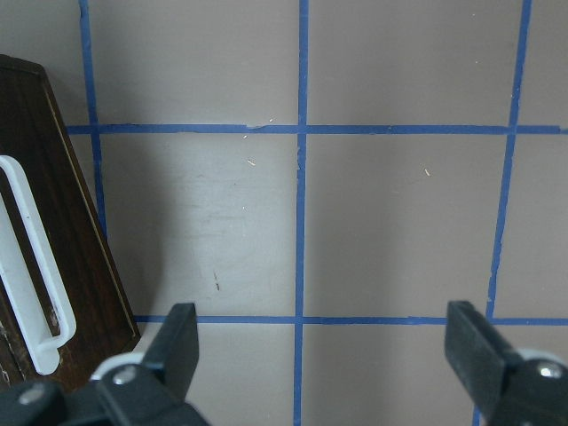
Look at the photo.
- farther from viewpoint the point at [33, 217] vs the point at [484, 34]: The point at [484, 34]
- viewer distance to the point at [29, 123]: 15.6 inches
- distance from the point at [74, 18] to the point at [29, 123]: 5.1 inches
- sensor-to-point at [548, 362] distance: 4.0 inches
- camera range to the point at [74, 18]: 17.3 inches
- the point at [38, 114]–the point at [548, 362] distance: 18.3 inches
- the point at [525, 65] depth from viewpoint: 17.8 inches
- distance the point at [33, 217] to the point at [484, 34]: 18.4 inches
